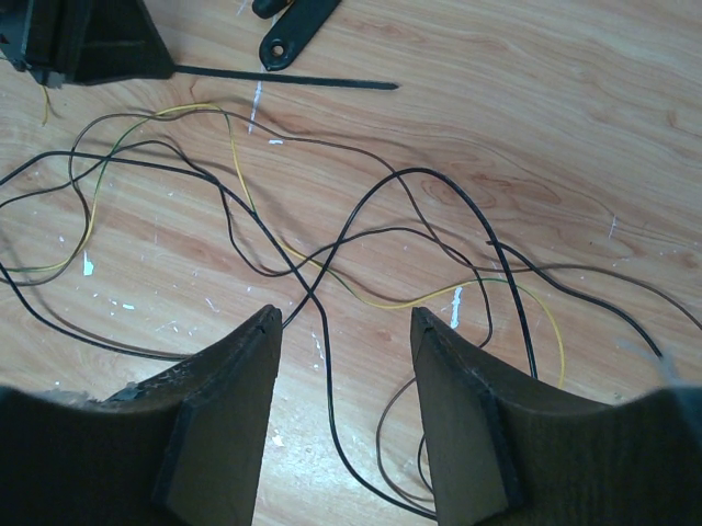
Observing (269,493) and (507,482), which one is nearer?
(507,482)

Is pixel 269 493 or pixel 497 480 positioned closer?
pixel 497 480

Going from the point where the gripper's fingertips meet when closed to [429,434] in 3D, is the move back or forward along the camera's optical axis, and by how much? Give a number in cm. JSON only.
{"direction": "back", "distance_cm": 3.2}

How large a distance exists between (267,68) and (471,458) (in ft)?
0.871

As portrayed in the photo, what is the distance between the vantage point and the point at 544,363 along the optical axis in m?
0.256

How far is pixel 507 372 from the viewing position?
0.088m

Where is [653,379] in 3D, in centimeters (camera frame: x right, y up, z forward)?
(17.9, -7.0, 24.8)

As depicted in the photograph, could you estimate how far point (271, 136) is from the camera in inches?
10.99

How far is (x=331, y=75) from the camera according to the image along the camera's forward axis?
274mm

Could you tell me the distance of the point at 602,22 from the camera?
0.251 meters

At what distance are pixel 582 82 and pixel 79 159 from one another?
1.099 ft

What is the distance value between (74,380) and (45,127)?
18.2 centimetres

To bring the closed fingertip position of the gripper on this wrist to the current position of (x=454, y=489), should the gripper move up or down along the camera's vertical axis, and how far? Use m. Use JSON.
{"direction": "down", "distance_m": 0.029}

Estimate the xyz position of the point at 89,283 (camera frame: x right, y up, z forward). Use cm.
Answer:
(-18.2, -1.6, 29.7)

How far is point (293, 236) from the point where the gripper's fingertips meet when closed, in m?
0.136

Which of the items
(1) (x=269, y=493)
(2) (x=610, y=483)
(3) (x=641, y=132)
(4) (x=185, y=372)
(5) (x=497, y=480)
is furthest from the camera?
(1) (x=269, y=493)

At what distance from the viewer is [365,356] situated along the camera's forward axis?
0.889 feet

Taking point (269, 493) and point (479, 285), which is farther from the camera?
point (269, 493)

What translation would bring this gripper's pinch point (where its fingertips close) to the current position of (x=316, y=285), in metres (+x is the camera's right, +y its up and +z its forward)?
(-0.014, 0.003, 0.125)

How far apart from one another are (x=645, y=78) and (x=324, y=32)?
0.644 ft

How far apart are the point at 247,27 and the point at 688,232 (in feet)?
0.987

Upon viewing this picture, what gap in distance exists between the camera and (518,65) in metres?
0.258

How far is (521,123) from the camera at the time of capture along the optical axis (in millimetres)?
258

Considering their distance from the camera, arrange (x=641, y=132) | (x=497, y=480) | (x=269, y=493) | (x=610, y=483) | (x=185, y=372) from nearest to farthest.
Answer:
(x=610, y=483) → (x=497, y=480) → (x=185, y=372) → (x=641, y=132) → (x=269, y=493)

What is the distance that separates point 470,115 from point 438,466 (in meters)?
0.217

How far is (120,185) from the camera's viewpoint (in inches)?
11.57

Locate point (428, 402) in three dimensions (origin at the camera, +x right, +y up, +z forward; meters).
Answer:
(0.022, -0.040, 0.118)
